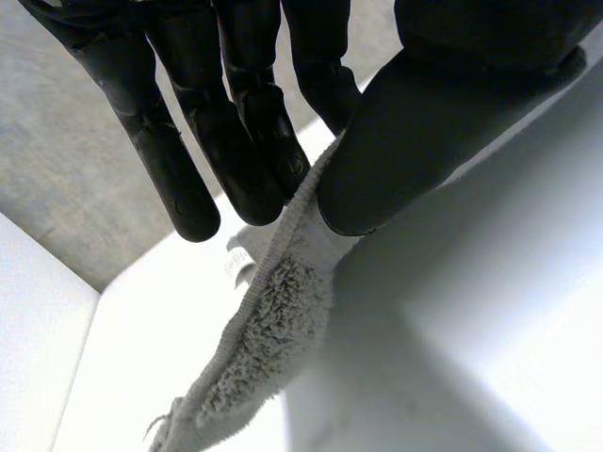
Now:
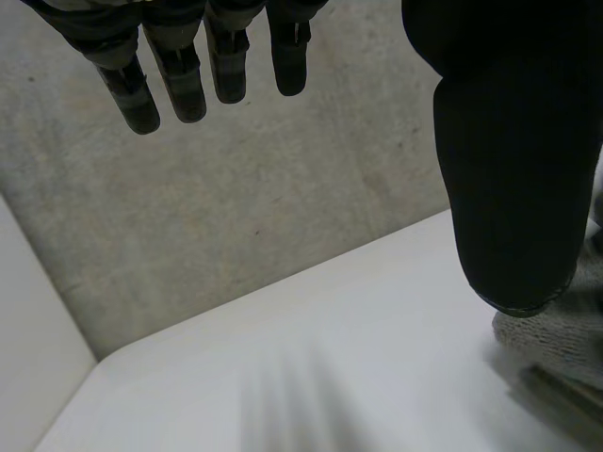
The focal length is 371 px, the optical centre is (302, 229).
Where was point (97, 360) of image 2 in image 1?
[99, 292]
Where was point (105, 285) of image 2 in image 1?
[81, 221]
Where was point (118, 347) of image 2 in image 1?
[114, 276]
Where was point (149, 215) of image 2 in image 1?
[99, 139]
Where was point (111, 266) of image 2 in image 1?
[79, 200]
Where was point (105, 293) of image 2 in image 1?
[83, 228]
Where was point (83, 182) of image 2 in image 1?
[15, 121]
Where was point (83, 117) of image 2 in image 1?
out of view
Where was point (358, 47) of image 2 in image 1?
out of view
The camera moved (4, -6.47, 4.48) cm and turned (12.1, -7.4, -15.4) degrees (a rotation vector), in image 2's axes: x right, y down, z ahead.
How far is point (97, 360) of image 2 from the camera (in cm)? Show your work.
In image 1: (99, 292)
Lens distortion: small
With the camera's turn undone = (99, 292) rotated by (-12.1, 7.4, 15.4) degrees = (131, 319)
Disparity in y = 319 - 360 = -41 px
Pixels from centre = 319 - 229 = 90 px
Depth = (focal length * move down - pixels from centre * move ahead) / disparity = (371 * (-6.47) - 90 * 4.48) / (-41) = (-2400.37 - 403.2) / (-41) = -2803.57 / (-41) = 68.4 cm
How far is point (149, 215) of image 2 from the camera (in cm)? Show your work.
In image 1: (99, 139)
Lens distortion: small
With the camera's turn undone = (99, 139) rotated by (-12.1, 7.4, 15.4) degrees = (181, 181)
Disparity in y = 181 - 215 = -34 px
Pixels from centre = 181 - 229 = -48 px
Depth = (focal length * move down - pixels from centre * move ahead) / disparity = (371 * (-6.47) - (-48) * 4.48) / (-34) = (-2400.37 - (-215.04)) / (-34) = -2185.33 / (-34) = 64.3 cm
